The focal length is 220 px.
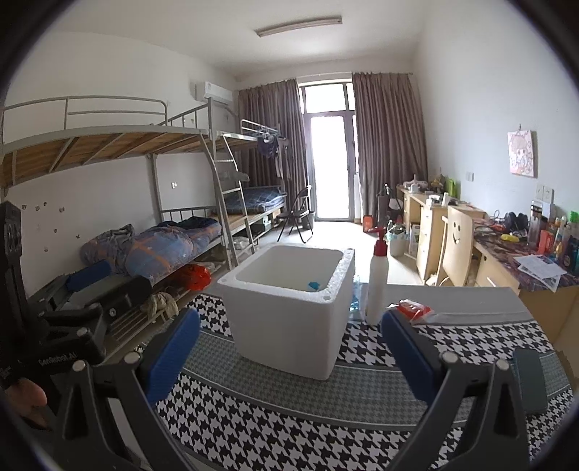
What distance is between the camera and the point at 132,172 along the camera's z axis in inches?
75.47

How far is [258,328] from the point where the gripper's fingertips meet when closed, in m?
0.20

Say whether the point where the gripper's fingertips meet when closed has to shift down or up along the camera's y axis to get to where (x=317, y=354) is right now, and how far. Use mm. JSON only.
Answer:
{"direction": "down", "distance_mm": 111}

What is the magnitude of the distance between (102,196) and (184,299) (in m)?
1.36

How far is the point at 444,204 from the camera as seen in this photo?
1.49 metres

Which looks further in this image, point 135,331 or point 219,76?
point 219,76

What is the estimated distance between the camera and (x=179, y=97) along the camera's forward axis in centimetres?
233.1

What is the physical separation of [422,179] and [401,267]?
1.89 m

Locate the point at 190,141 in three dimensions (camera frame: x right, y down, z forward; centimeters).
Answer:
(-102.7, -110.0, 195.8)

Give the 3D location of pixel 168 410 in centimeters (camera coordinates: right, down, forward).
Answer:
(-18.9, 25.4, 23.5)

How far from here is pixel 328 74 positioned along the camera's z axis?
2977mm

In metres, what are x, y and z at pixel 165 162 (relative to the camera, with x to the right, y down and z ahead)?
(-1.580, -1.071, 2.353)

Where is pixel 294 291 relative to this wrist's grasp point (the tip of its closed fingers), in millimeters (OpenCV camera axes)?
(4, 18, 141)

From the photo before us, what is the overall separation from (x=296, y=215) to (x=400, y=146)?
208.0 cm

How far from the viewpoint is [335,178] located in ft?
12.23

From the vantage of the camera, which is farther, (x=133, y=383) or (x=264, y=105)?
(x=264, y=105)

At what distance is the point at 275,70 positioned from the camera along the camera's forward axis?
10.289ft

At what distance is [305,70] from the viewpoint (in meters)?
3.02

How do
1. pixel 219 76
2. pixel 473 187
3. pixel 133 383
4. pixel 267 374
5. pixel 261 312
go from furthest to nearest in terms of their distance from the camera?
pixel 219 76 > pixel 473 187 > pixel 267 374 > pixel 261 312 > pixel 133 383

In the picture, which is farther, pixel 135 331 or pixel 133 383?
pixel 135 331

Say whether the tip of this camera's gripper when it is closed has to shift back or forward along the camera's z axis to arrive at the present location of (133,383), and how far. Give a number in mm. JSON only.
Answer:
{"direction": "back", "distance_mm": 79}

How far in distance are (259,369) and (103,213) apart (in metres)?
2.30

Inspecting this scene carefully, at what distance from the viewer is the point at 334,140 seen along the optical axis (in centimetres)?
350.7

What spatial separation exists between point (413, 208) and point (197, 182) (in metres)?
2.94

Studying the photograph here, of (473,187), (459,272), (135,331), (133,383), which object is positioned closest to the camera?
(133,383)

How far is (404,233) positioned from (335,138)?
2.15m

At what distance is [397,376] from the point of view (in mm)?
282
